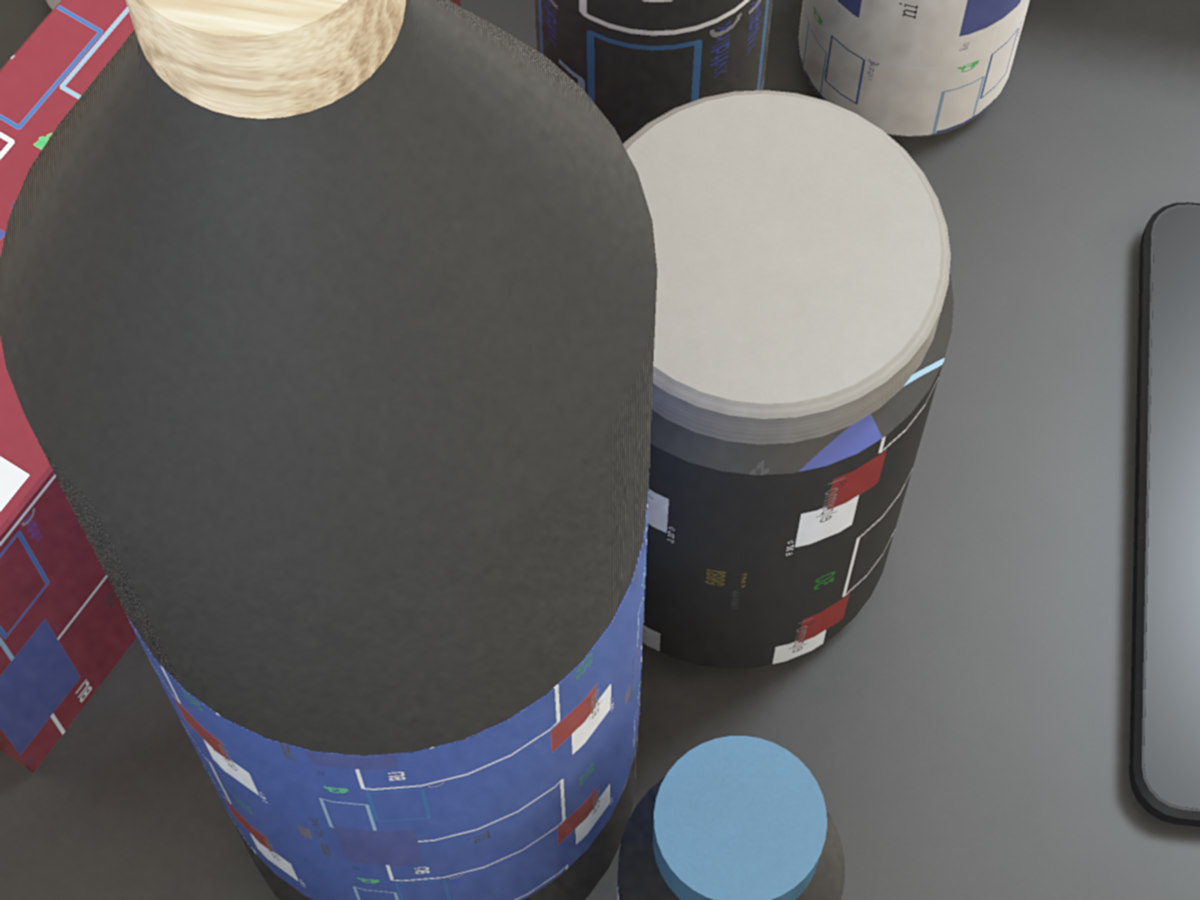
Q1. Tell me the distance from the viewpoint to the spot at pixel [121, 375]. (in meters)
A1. 0.302 m

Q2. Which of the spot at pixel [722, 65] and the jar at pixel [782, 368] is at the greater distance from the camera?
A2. the spot at pixel [722, 65]

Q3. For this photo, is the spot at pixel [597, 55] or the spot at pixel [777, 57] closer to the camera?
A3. the spot at pixel [597, 55]

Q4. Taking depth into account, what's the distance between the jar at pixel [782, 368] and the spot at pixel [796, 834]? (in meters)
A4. 0.081 m

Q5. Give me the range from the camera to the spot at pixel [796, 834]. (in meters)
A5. 0.428 m

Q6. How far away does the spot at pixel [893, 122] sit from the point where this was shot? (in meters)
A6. 0.597 m

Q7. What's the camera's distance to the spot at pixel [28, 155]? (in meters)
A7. 0.496 m

